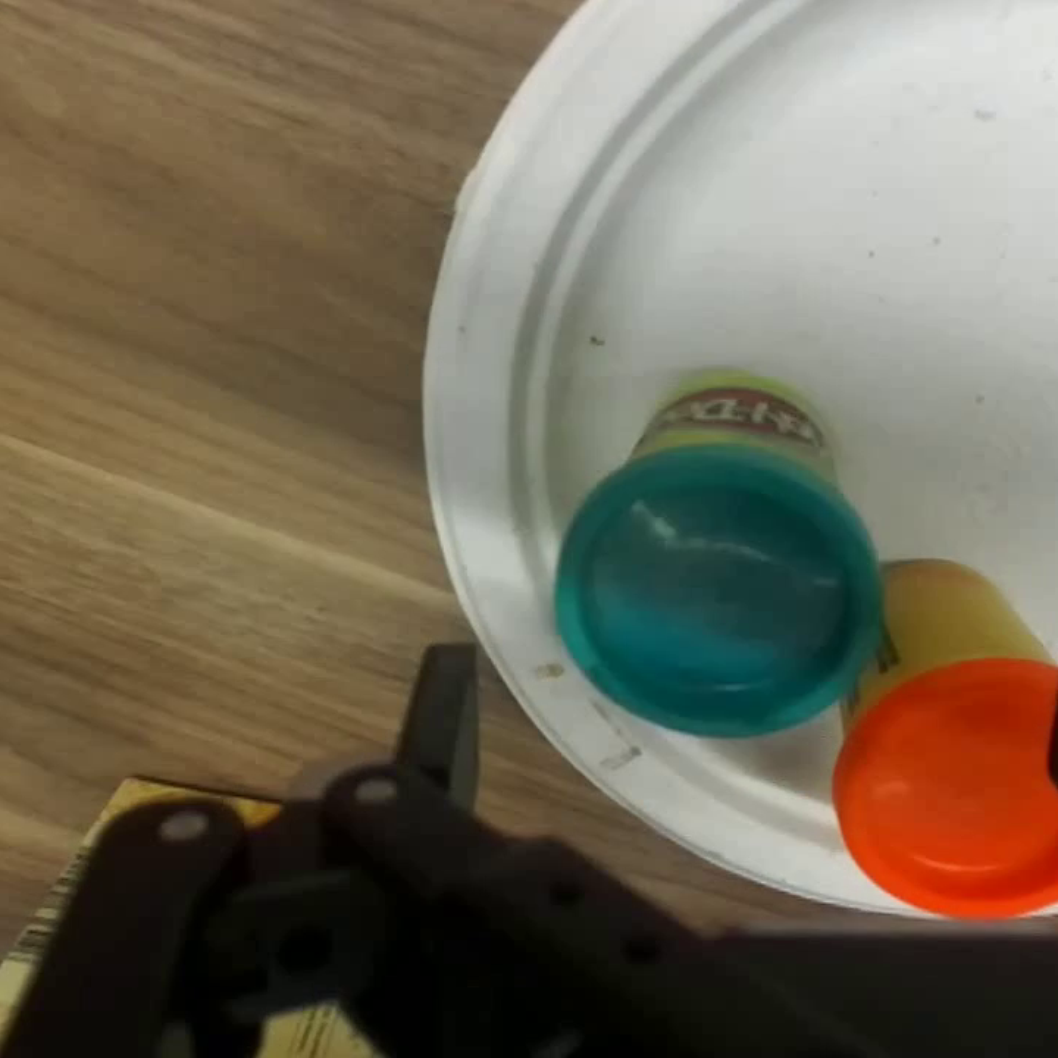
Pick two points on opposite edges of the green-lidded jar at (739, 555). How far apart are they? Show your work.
Real size ≈ 4.9 cm
Endpoints: (560, 635), (852, 506)
Apparent size = √((852 − 560)² + (635 − 506)²) = 319 px
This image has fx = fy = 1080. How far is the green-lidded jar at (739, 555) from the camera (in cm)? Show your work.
Distance = focal length × real size / apparent size = 1080 × 4.9 / 319 = 16.6 cm
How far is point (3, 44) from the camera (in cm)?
19.2
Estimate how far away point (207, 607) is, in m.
0.24
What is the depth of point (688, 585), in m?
0.17
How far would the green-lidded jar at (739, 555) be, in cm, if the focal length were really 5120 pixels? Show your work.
Distance = focal length × real size / apparent size = 5120 × 4.9 / 319 = 78.6 cm
